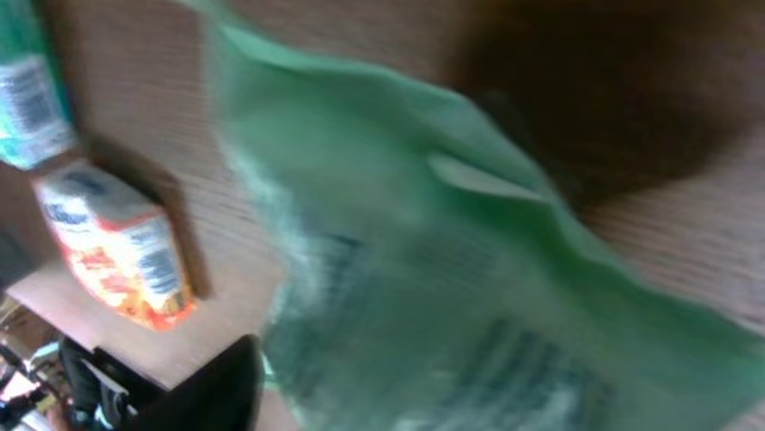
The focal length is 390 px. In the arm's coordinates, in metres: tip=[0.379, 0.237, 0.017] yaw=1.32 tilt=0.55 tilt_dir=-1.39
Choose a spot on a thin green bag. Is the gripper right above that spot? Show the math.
Thin green bag: at (466, 319)
Going straight down, the gripper lands at: (378, 356)
Gap right in the image ≈ 0.018 m
Gap up in the image ≈ 0.018 m
Image right, in the arm's axes = (cos(yaw), sin(yaw)) = (cos(1.32), sin(1.32)) = (0.248, 0.969)
Image up, in the arm's axes = (-sin(yaw), cos(yaw)) = (-0.969, 0.248)
Move = gap right × image right + gap up × image up = 0.018 × (0.248, 0.969) + 0.018 × (-0.969, 0.248) = (-0.013, 0.022) m
Target = tip + move = (0.379, 0.237) + (-0.013, 0.022) = (0.366, 0.259) m
Distance to move = √((-0.013)² + 0.022²) = 0.026 m
Lined up (within 0.02 m)? 0.026 ≥ 0.02, so no
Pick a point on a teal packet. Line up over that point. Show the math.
Teal packet: at (36, 115)
Going straight down, the gripper lands at: (378, 356)
Gap right in the image ≈ -0.144 m
Gap up in the image ≈ 0.030 m
Image right, in the arm's axes = (cos(yaw), sin(yaw)) = (cos(1.32), sin(1.32)) = (0.248, 0.969)
Image up, in the arm's axes = (-sin(yaw), cos(yaw)) = (-0.969, 0.248)
Move = gap right × image right + gap up × image up = -0.144 × (0.248, 0.969) + 0.030 × (-0.969, 0.248) = (-0.065, -0.132) m
Target = tip + move = (0.379, 0.237) + (-0.065, -0.132) = (0.314, 0.105) m
Distance to move = √((-0.065)² + (-0.132)²) = 0.147 m
Lined up before the move (within 0.02 m)? 0.147 ≥ 0.02, so no
